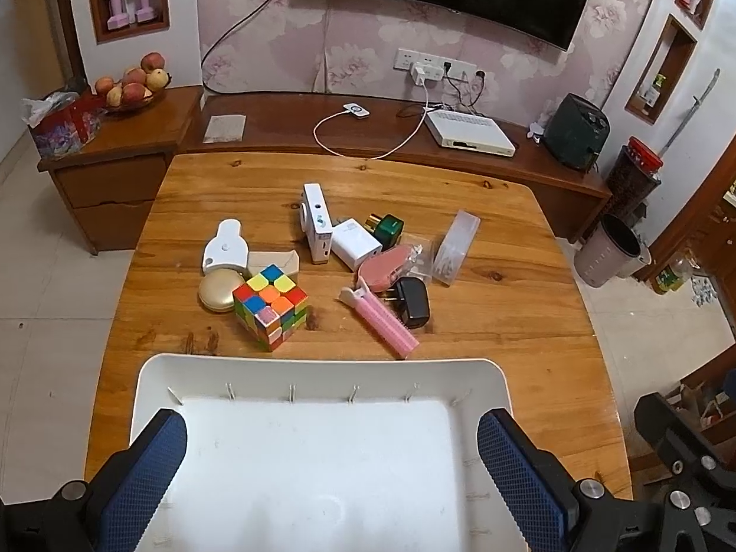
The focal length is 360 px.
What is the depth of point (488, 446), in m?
0.102
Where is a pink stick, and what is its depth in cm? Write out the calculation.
Position in the image: (381, 322)
Endpoints: (348, 287), (413, 349)
Size in pixels = √((413 − 348)² + (349 − 287)²) = 90 px
True size ≈ 9.9 cm
Depth = focal length × true size ÷ size in pixels = 360 × 9.9 ÷ 90 = 39.6 cm
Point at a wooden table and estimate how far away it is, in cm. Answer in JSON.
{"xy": [505, 329], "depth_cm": 42.6}
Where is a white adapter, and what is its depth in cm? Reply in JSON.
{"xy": [354, 243], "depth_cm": 43.2}
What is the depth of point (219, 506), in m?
0.289
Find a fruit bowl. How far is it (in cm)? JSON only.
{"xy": [133, 87], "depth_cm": 83.3}
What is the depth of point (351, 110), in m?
1.179
